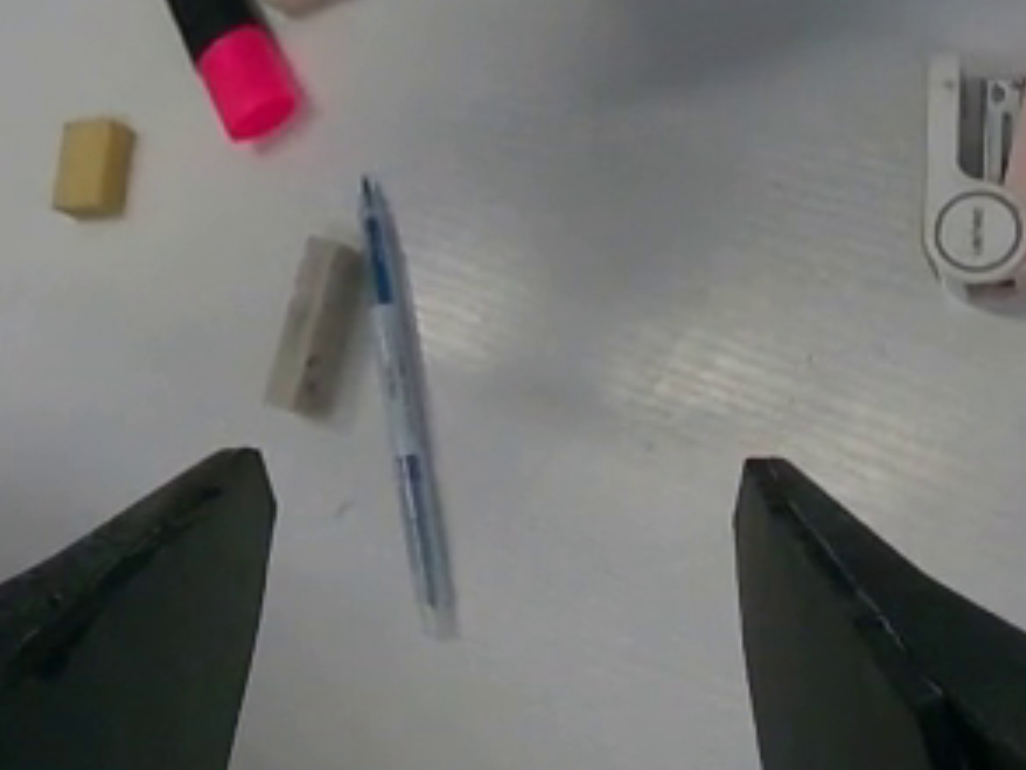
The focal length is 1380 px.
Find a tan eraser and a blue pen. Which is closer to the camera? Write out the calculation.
Tan eraser: pixel (92, 145), depth ≈ 47.8 cm
Blue pen: pixel (390, 285), depth ≈ 42.7 cm
Comparison: 42.7 < 47.8
Closer: blue pen
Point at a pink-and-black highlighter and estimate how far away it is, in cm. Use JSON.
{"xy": [250, 82], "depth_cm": 45.3}
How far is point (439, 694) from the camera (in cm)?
39.5
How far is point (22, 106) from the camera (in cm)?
51.1
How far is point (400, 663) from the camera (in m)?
0.402
